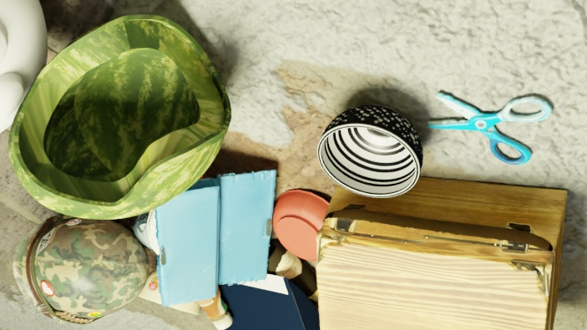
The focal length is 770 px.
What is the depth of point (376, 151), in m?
0.862
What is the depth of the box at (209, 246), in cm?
109.5
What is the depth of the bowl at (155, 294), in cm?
135.5
